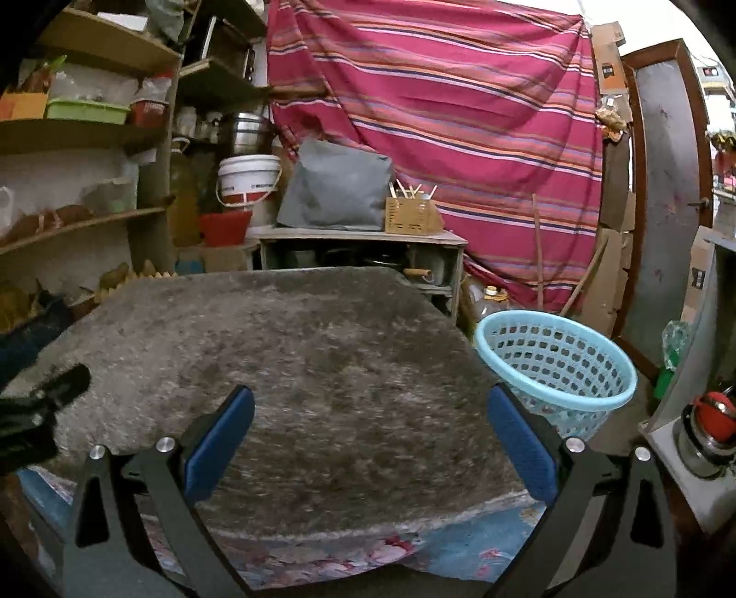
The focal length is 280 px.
**What's the camera's distance to the point at x=364, y=192? Tell me briefly.**
Close to 980 millimeters.

**The point at x=281, y=150 is how far from the camera? Tell me briefly.**
Close to 1232 millimeters.

**The point at x=308, y=295 and the point at x=532, y=236: which one is nearer to the camera? Tell me briefly.**
The closer one is the point at x=308, y=295.

